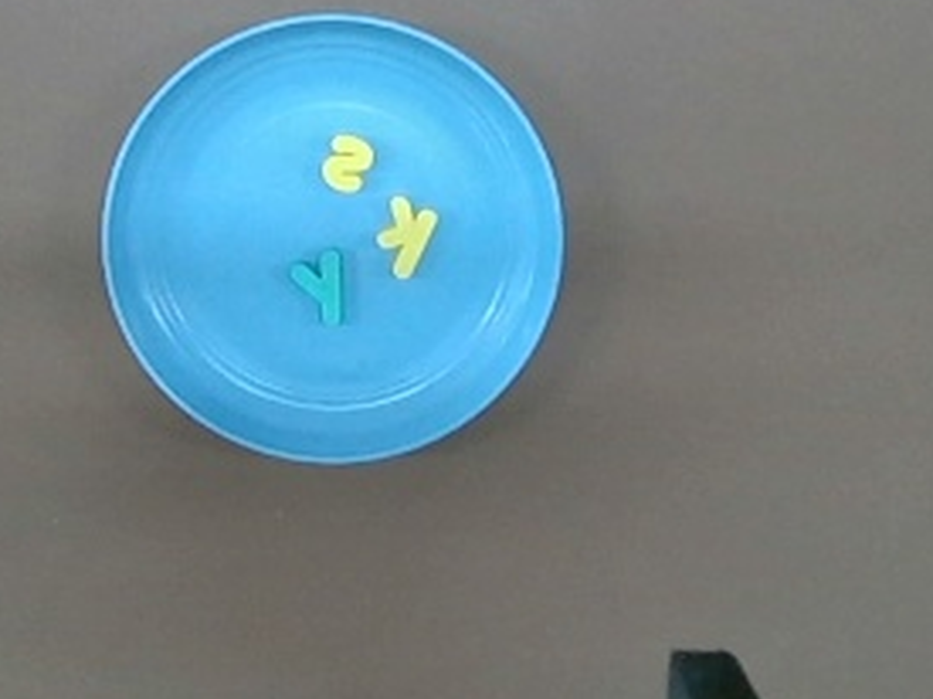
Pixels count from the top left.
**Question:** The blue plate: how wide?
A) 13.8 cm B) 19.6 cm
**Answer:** B

